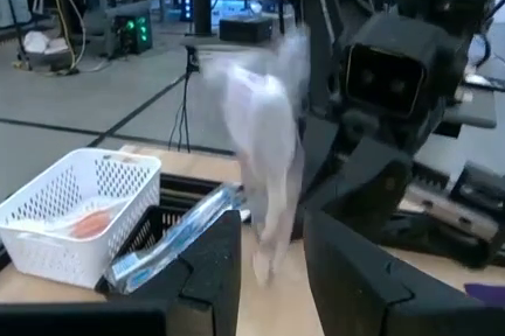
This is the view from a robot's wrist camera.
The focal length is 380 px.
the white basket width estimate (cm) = 20.3
